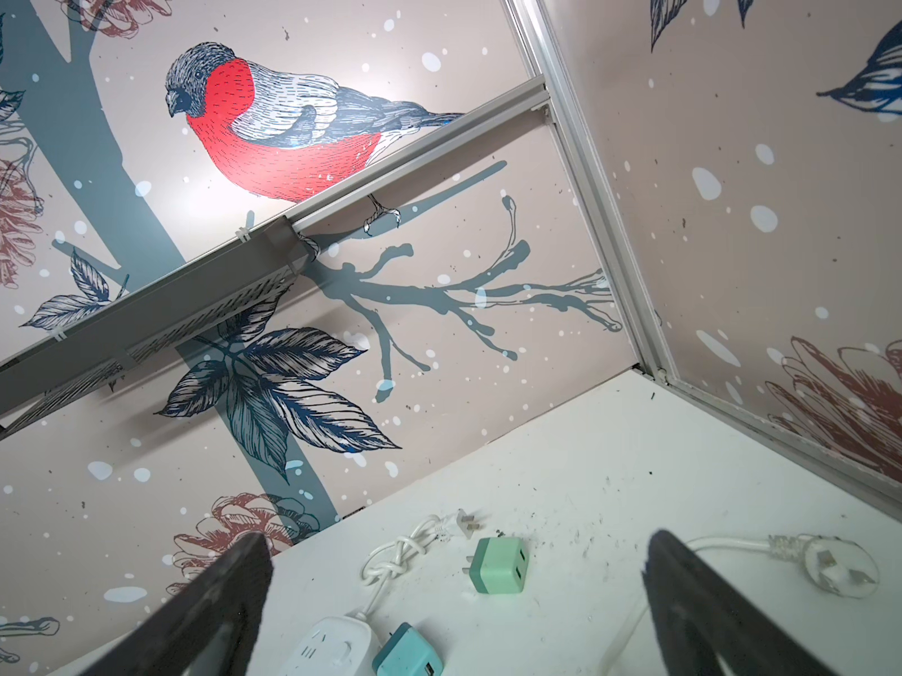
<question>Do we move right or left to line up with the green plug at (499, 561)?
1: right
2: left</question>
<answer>1</answer>
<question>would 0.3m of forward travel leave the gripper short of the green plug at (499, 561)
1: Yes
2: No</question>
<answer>2</answer>
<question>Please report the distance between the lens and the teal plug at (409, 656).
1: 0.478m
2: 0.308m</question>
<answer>2</answer>
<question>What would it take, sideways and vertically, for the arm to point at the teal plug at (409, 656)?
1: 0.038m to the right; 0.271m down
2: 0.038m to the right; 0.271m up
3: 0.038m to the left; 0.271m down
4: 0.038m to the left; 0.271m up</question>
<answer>3</answer>
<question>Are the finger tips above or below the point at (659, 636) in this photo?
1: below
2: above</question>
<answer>2</answer>
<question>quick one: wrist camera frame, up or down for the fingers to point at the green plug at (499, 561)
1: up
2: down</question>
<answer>2</answer>
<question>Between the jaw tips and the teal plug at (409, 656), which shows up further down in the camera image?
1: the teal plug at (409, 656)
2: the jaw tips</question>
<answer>1</answer>
